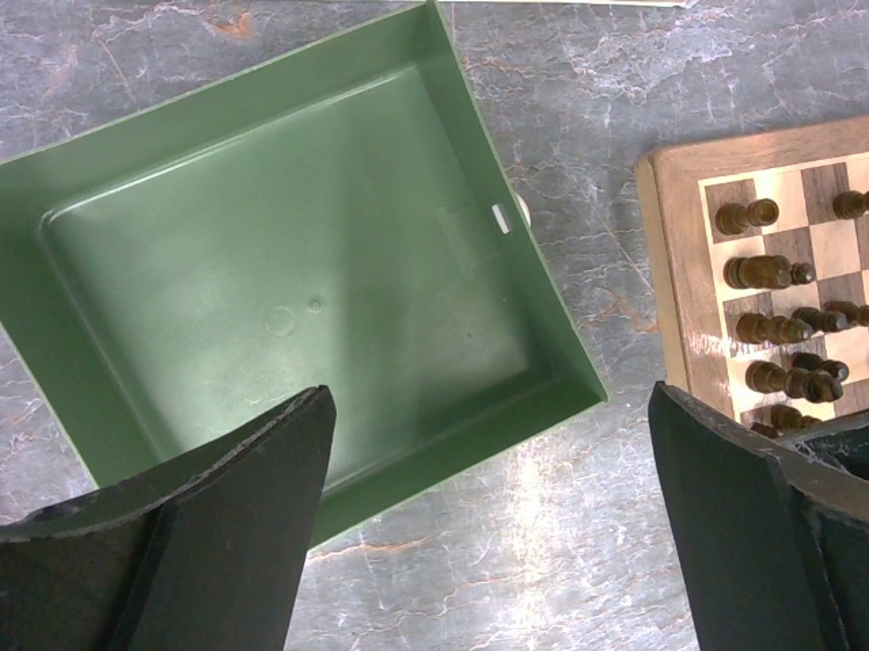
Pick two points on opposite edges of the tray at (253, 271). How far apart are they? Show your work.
True size: about 19.0 cm
Edges: (182, 97), (364, 519)
Size in pixels = sqrt((364 - 182)^2 + (519 - 97)^2) = 460 px
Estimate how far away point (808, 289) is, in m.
0.321
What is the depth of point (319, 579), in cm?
29.4
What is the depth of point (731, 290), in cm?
31.0
